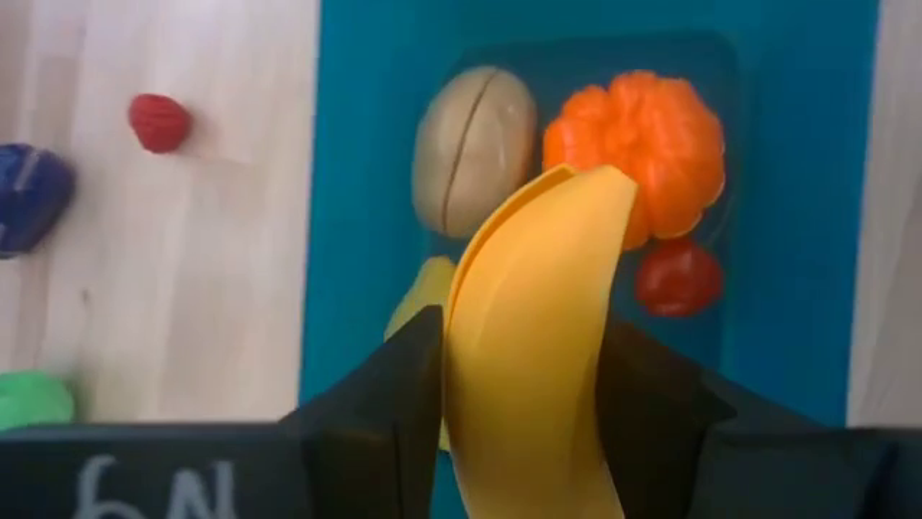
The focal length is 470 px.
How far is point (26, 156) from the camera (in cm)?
23.9
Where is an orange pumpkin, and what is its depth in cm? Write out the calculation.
Position in the image: (641, 127)
Endpoints: (581, 90), (702, 210)
Apparent size = sqrt((702 - 581)**2 + (210 - 90)**2) = 170 px
True size ~ 4.9 cm
Depth = focal length * true size / apparent size = 470 * 4.9 / 170 = 13.5 cm
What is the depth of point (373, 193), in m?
0.16
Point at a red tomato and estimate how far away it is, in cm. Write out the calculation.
Position in the image: (680, 276)
Endpoints: (649, 311), (707, 252)
Apparent size = sqrt((707 - 649)**2 + (311 - 252)**2) = 83 px
True size ~ 2.5 cm
Depth = focal length * true size / apparent size = 470 * 2.5 / 83 = 14.2 cm
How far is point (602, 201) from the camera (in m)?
0.08
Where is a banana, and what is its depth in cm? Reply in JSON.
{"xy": [526, 315], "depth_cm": 7.8}
